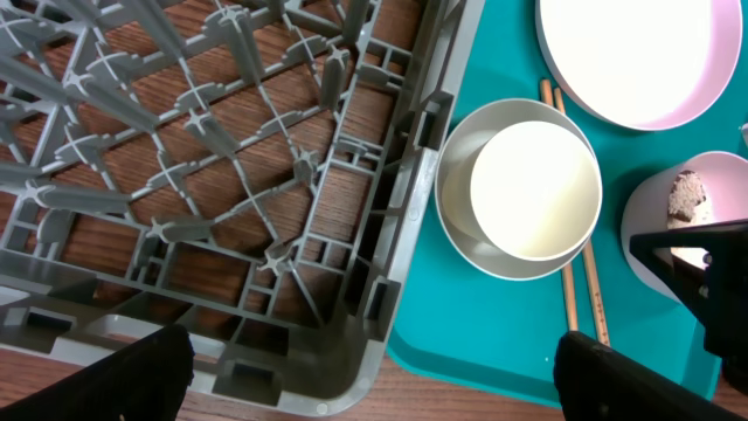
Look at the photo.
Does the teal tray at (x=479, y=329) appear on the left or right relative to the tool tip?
right
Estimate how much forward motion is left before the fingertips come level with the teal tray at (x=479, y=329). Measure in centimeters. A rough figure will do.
15 cm or so.
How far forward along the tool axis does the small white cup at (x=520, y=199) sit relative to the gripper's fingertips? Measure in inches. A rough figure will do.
I'd say 5 in.
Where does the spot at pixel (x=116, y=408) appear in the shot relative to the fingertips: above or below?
The spot at pixel (x=116, y=408) appears below the fingertips in the shot.
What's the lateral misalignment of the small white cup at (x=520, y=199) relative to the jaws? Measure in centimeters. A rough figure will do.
8 cm right, roughly.
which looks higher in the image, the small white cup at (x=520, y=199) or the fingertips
The small white cup at (x=520, y=199) is higher in the image.
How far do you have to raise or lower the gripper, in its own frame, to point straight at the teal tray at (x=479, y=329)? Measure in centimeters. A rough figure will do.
Move 14 cm down.
